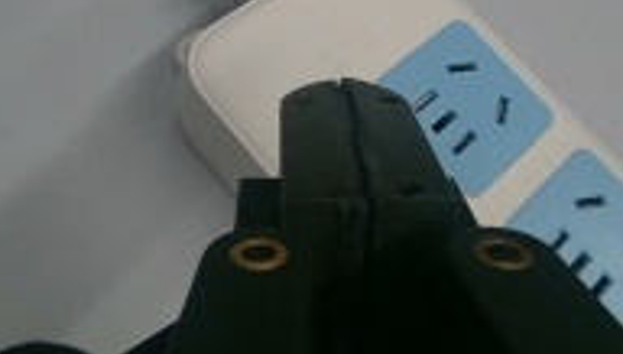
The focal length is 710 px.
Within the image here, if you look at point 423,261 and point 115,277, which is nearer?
point 423,261

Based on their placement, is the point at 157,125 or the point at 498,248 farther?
the point at 157,125

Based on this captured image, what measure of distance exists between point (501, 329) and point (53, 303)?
0.384ft

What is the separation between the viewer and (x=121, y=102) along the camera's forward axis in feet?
0.566

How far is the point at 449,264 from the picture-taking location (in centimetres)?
7.4

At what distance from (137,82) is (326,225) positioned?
0.357 feet

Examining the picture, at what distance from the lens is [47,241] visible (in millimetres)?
158

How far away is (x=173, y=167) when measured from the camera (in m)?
0.171

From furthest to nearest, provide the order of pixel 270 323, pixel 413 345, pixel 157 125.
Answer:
1. pixel 157 125
2. pixel 413 345
3. pixel 270 323

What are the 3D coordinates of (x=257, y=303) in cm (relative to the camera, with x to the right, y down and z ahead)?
(-0.5, 1.1, 6.6)

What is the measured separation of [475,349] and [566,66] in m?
0.165

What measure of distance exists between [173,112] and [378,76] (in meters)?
0.052

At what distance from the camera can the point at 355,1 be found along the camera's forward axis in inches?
6.52

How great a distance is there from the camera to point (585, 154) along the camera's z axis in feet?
0.552

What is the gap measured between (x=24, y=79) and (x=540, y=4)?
6.06 inches

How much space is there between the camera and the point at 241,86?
15.2 cm

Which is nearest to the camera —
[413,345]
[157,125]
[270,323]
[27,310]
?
[270,323]

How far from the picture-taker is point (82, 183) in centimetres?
16.4

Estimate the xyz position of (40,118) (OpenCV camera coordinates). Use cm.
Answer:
(-6.5, -1.4, 16.6)

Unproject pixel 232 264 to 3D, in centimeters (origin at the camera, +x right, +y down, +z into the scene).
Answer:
(-0.8, 0.9, 7.1)

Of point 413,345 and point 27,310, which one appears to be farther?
point 27,310

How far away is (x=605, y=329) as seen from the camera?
0.212 feet

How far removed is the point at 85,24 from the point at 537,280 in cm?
14.1
